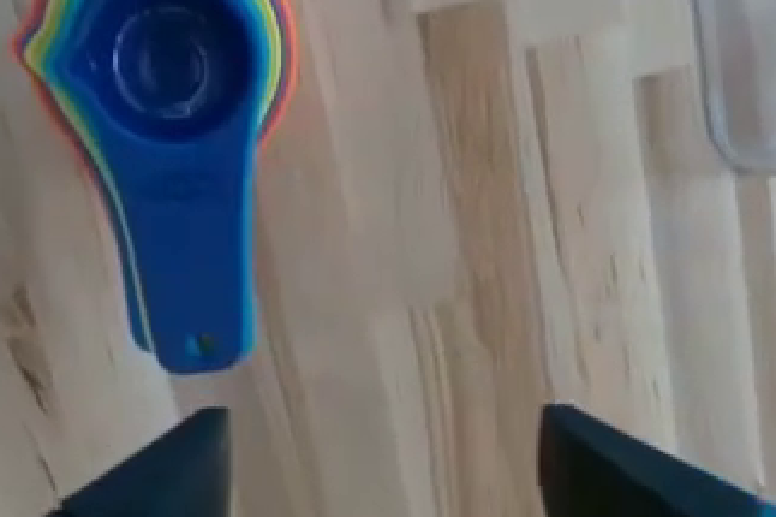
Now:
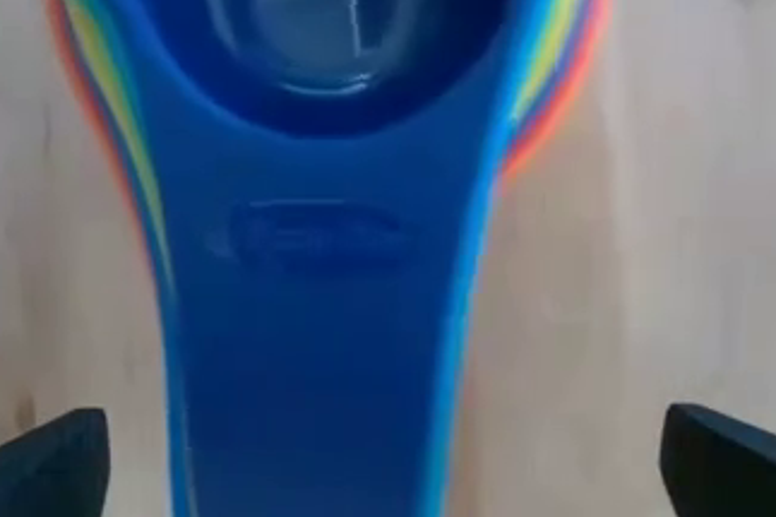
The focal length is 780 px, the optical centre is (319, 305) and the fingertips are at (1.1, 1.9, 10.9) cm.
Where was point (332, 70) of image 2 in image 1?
[178, 110]
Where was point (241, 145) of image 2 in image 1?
[145, 151]
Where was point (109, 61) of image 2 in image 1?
[81, 120]
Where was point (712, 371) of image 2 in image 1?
[392, 223]
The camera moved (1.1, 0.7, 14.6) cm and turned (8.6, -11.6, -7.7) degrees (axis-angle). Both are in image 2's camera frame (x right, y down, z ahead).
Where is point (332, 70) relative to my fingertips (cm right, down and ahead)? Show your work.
In image 1: (178, 110)
Lens distortion: small
Corrected for the turn = (178, 110) rotated by (-8.6, 11.6, 7.7) degrees = (357, 227)
Shift in y = 227 - 70 = 157 px
Pixels from centre = 227 - 305 = -78 px
Depth = (focal length · move down - pixels from centre · move ahead) / shift = (780 · 0.7 - (-78) · 14.6) / 157 = (546 - (-1138.8)) / 157 = 1684.8 / 157 = 10.7 cm
Right of the camera = (x - centre x) · depth / focal length = (332 - 319) · 10.7 / 780 = 0.2 cm
Down from the camera = (y - centre y) · depth / focal length = (70 - 305) · 10.7 / 780 = -3.2 cm
Offset = (right, down, depth) - fingertips = (0.2, -3.2, 10.7) - (1.1, 1.9, 10.9) = (-0.9, -5.1, -0.2) cm
Between the fingers? no
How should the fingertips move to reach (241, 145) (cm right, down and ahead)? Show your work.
In image 1: (145, 151)
Lens distortion: small
Corrected for the turn = (145, 151) rotated by (-8.6, 11.6, 7.7) degrees = (321, 262)
Shift in y = 262 - 145 = 117 px
Pixels from centre = 262 - 305 = -43 px
Depth = (focal length · move down - pixels from centre · move ahead) / shift = (780 · 0.7 - (-43) · 14.6) / 117 = (546 - (-627.8)) / 117 = 1173.8 / 117 = 10.0 cm
Right of the camera = (x - centre x) · depth / focal length = (241 - 319) · 10.0 / 780 = -1.0 cm
Down from the camera = (y - centre y) · depth / focal length = (145 - 305) · 10.0 / 780 = -2.1 cm
Offset = (right, down, depth) - fingertips = (-1.0, -2.1, 10.0) - (1.1, 1.9, 10.9) = (-2.1, -4.0, -0.9) cm
Between the fingers? no
